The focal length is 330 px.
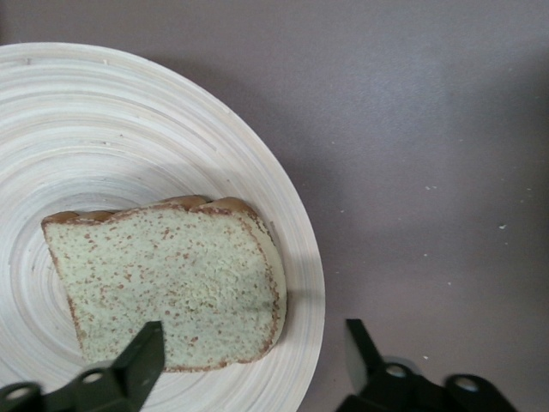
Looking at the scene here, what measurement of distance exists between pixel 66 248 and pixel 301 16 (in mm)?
207

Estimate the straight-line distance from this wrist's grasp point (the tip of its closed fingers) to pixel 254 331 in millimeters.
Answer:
37

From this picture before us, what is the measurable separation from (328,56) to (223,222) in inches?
4.96

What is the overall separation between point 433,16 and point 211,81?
14.7 centimetres

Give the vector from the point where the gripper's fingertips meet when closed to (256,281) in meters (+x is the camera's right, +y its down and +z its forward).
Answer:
(-0.001, -0.017, 0.027)

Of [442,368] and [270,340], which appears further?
[442,368]

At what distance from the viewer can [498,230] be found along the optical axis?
22.7 cm

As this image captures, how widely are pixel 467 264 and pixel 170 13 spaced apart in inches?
10.36

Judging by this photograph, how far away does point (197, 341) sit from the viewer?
20.6 centimetres

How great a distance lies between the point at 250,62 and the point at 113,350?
0.685 ft

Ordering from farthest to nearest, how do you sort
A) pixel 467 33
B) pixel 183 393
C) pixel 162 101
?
1. pixel 183 393
2. pixel 467 33
3. pixel 162 101

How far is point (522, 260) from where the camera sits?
0.755ft

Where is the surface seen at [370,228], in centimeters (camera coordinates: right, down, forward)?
(6.5, 1.5, 23.1)

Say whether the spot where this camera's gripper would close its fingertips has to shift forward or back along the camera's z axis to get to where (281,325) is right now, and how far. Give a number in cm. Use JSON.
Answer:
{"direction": "forward", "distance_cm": 3.7}

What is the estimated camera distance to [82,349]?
21.9cm

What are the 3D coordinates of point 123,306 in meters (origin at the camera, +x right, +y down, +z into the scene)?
(-0.097, 0.063, 0.209)

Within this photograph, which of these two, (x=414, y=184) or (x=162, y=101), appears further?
(x=414, y=184)

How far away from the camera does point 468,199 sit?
0.735ft

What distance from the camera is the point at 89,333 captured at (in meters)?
0.215

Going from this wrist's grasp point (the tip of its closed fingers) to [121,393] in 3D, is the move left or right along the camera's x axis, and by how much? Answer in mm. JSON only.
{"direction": "left", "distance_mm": 35}

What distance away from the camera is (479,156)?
21.9 centimetres

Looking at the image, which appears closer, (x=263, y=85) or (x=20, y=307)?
(x=263, y=85)

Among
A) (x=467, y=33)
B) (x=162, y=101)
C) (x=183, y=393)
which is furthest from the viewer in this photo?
(x=183, y=393)

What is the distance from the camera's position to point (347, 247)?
0.767 feet

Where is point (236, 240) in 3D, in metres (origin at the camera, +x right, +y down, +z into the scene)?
(-0.023, 0.019, 0.187)

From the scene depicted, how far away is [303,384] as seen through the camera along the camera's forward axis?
0.682ft

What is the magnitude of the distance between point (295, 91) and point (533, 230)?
0.618 feet
